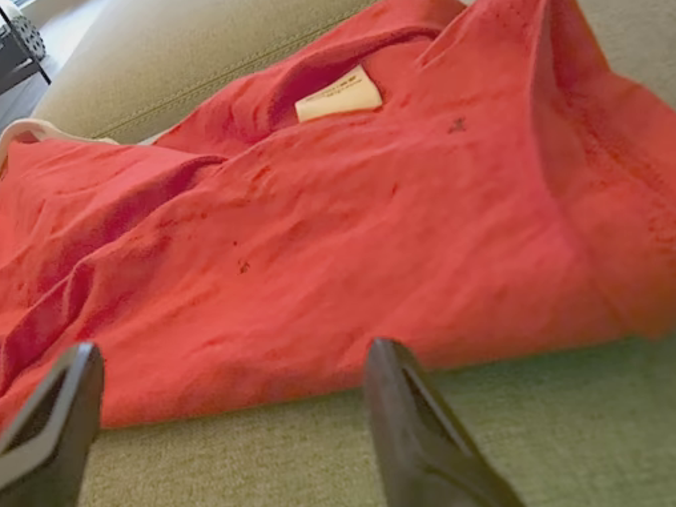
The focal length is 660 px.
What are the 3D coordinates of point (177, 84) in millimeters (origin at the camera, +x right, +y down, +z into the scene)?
(-140, -148, 571)

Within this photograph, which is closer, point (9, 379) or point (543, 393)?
point (543, 393)

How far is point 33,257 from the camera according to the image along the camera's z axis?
0.235 m

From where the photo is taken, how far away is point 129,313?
0.669ft

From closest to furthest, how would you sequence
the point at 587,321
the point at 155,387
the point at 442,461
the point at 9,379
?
1. the point at 442,461
2. the point at 587,321
3. the point at 155,387
4. the point at 9,379

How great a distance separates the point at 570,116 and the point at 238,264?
0.307ft

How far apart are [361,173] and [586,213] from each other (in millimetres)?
59

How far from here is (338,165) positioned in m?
0.184

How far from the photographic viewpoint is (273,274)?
0.180 m

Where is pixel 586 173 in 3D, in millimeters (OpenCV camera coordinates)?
(50, -16, 148)

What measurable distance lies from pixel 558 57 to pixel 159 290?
0.129 m

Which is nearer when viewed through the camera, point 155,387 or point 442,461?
point 442,461

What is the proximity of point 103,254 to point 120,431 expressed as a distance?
0.217ft

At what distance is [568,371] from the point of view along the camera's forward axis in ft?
0.474

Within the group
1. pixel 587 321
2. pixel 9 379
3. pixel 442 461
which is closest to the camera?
pixel 442 461

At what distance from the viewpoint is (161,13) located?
0.713 metres

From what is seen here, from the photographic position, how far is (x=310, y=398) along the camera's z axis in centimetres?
16.1

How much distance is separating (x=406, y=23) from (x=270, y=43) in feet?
1.144

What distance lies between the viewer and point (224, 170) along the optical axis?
0.207 m

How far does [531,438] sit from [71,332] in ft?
0.479

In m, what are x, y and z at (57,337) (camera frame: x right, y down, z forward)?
(-0.095, 0.028, 0.211)

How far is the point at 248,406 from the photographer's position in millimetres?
162
